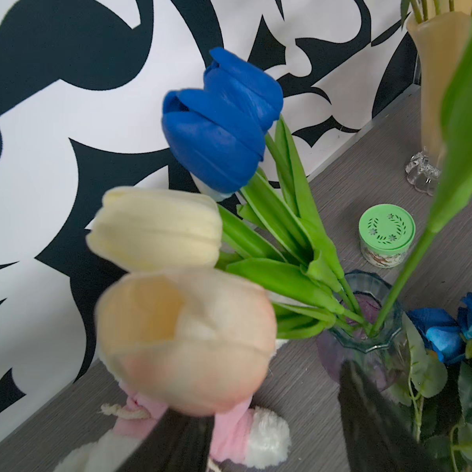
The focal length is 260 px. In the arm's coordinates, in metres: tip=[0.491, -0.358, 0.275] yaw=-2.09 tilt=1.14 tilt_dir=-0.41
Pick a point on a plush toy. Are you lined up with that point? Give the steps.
Plush toy: pixel (257, 437)
Where the gripper would land if lowered vertically: (273, 376)
Gap right in the picture ≈ -0.071 m
Gap up in the picture ≈ -0.013 m
Picture right, in the arm's axes = (cos(yaw), sin(yaw)) = (cos(-2.09), sin(-2.09)) = (-0.496, -0.868)
Picture up, in the arm's axes = (-sin(yaw), cos(yaw)) = (0.868, -0.496)
Move = gap right · picture right + gap up · picture up = -0.071 · (-0.496, -0.868) + (-0.013) · (0.868, -0.496) = (0.024, 0.068) m
Target = tip + move = (0.491, -0.358) + (0.024, 0.068) = (0.515, -0.290) m
Distance to move = √(0.024² + 0.068²) = 0.072 m
Lined up (within 0.02 m)? 0.072 ≥ 0.02, so no
